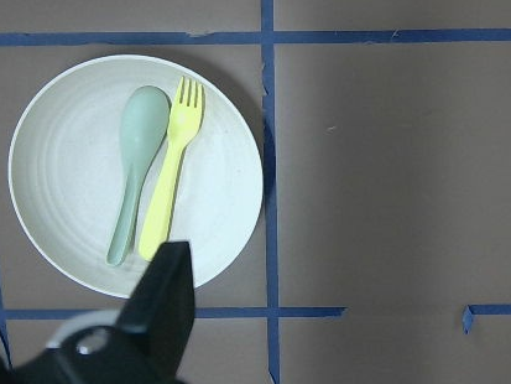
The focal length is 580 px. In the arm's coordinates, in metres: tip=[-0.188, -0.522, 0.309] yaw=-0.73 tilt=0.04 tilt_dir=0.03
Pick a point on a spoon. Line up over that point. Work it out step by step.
Spoon: pixel (146, 110)
Where the gripper would land: (336, 93)
Offset right in the image: about -0.149 m
Offset up in the image: about -0.009 m
Image right, in the arm's axes = (cos(yaw), sin(yaw)) = (cos(-0.73), sin(-0.73)) = (0.745, -0.667)
Image up, in the arm's axes = (-sin(yaw), cos(yaw)) = (0.667, 0.745)
Move = offset right * image right + offset up * image up = -0.149 * (0.745, -0.667) + (-0.009) * (0.667, 0.745) = (-0.117, 0.093) m
Target = tip + move = (-0.188, -0.522) + (-0.117, 0.093) = (-0.305, -0.429) m
Length of the move = sqrt((-0.117)^2 + 0.093^2) = 0.149 m
Lined up before moving (within 0.02 m)? 0.149 >= 0.02, so no
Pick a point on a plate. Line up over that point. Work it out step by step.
Plate: pixel (63, 159)
Where the gripper would land: (336, 93)
Offset right in the image: about -0.222 m
Offset up in the image: about -0.049 m
Image right, in the arm's axes = (cos(yaw), sin(yaw)) = (cos(-0.73), sin(-0.73)) = (0.745, -0.667)
Image up, in the arm's axes = (-sin(yaw), cos(yaw)) = (0.667, 0.745)
Move = offset right * image right + offset up * image up = -0.222 * (0.745, -0.667) + (-0.049) * (0.667, 0.745) = (-0.198, 0.112) m
Target = tip + move = (-0.188, -0.522) + (-0.198, 0.112) = (-0.386, -0.410) m
Length of the move = sqrt((-0.198)^2 + 0.112^2) = 0.227 m
Lined up before moving (within 0.02 m)? 0.227 >= 0.02, so no
